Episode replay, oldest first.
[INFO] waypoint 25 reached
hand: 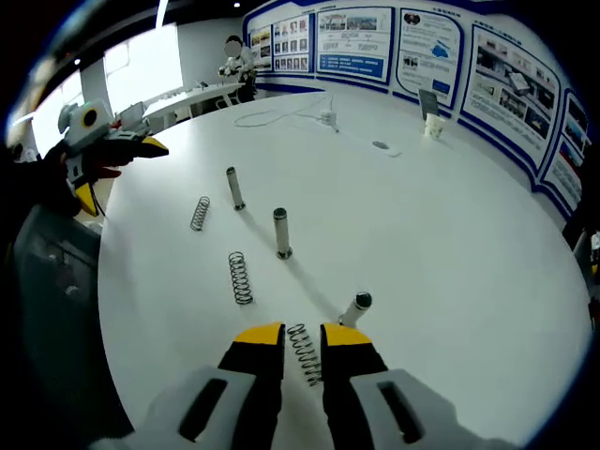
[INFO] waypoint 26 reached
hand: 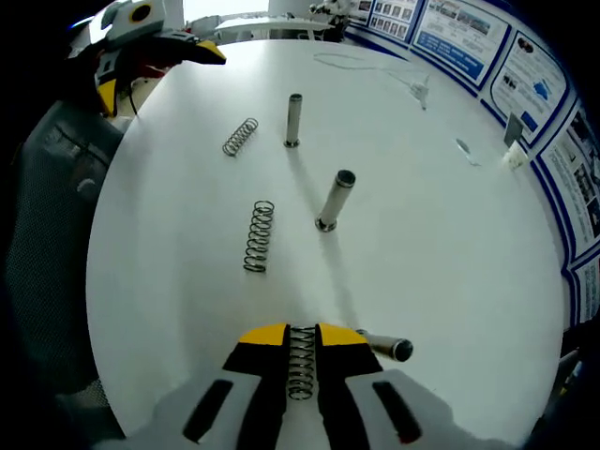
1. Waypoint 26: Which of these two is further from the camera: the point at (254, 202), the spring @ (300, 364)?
point at (254, 202)
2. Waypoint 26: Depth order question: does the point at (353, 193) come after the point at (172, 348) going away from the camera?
yes
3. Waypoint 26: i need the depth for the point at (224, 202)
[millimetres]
153
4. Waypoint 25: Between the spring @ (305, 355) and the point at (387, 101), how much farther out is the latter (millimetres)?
1562
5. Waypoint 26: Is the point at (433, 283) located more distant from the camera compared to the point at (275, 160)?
no
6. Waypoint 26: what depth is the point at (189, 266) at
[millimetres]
128
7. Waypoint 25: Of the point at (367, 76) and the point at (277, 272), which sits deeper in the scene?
point at (367, 76)
